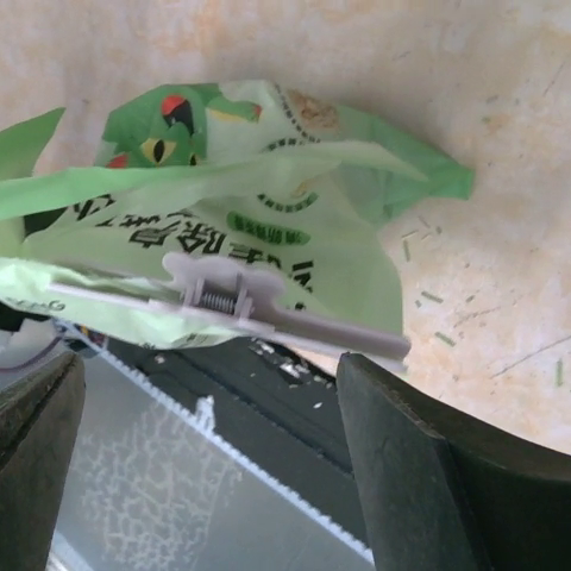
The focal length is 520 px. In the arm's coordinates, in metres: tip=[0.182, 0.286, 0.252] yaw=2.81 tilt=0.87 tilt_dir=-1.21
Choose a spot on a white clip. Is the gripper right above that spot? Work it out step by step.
White clip: at (293, 327)
Going straight down, the gripper lands at: (307, 316)
Gap right in the picture ≈ -0.005 m
Gap up in the picture ≈ -0.005 m
Picture right, in the arm's axes = (cos(yaw), sin(yaw)) = (cos(2.81), sin(2.81)) = (-0.946, 0.326)
Picture up, in the arm's axes = (-sin(yaw), cos(yaw)) = (-0.326, -0.946)
Move = gap right × picture right + gap up × picture up = -0.005 × (-0.946, 0.326) + (-0.005) × (-0.326, -0.946) = (0.006, 0.003) m
Goal = tip + move = (0.182, 0.286) + (0.006, 0.003) = (0.188, 0.289) m
Length of the move = √(0.006² + 0.003²) = 0.007 m
Lined up (within 0.02 m)? 0.007 < 0.02, so yes
